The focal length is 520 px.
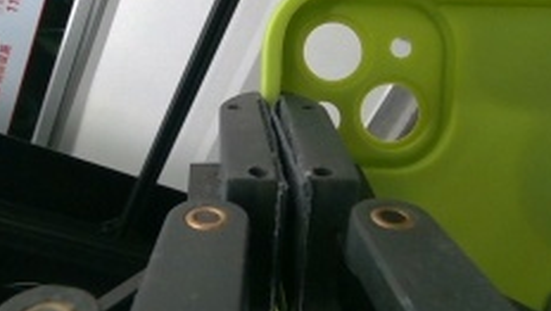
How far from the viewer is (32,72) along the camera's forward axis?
1.24m

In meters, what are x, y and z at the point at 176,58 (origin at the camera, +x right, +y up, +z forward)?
(-0.260, 0.256, 1.318)

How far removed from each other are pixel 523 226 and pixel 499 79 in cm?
3.1

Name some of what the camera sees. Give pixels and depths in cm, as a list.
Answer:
- lime-green phone case (540, 153): 10.6 cm

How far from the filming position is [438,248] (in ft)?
0.22

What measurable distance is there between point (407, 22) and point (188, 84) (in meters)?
1.00

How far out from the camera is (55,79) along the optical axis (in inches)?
49.76

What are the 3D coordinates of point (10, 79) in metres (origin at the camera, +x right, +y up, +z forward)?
(-0.679, 0.193, 1.238)

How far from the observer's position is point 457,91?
10.1 centimetres

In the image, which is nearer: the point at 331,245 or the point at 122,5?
the point at 331,245

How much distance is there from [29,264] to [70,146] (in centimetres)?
35.4

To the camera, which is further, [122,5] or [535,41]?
[122,5]

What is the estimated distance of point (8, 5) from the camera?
1.15 metres

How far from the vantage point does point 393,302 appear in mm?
62

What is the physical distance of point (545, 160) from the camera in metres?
0.11

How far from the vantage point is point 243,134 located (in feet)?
0.30

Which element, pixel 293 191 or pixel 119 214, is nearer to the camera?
pixel 293 191
